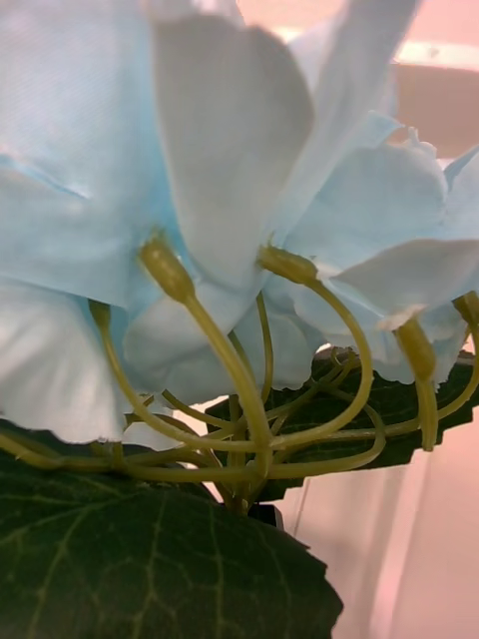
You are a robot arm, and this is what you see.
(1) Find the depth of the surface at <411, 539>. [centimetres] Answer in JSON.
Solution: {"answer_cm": 28.1}
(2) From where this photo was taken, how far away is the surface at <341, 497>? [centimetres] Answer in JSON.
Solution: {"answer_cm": 28.8}
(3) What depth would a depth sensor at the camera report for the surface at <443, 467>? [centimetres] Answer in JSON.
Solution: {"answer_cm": 28.3}
